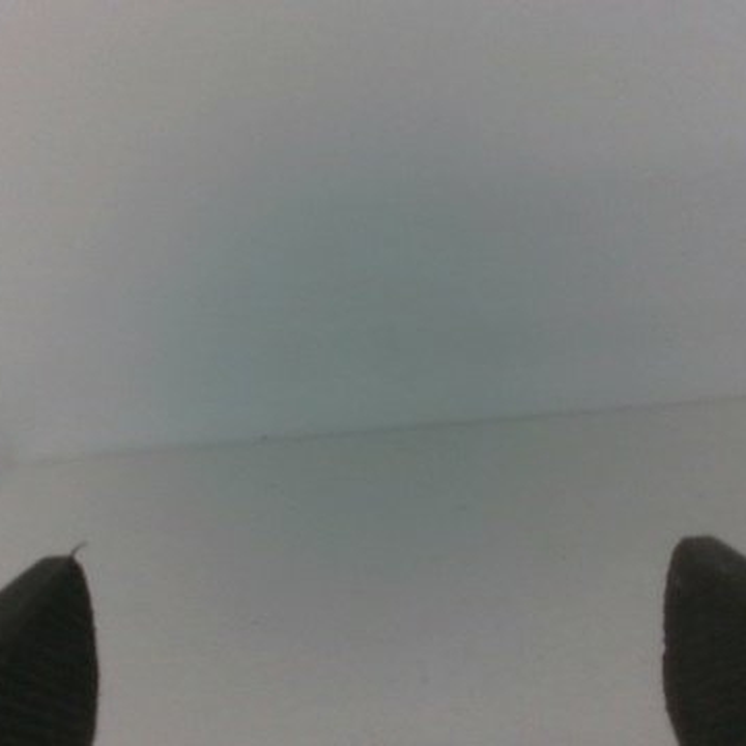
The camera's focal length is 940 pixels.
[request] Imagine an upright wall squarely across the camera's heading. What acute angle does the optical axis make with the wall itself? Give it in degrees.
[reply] 69
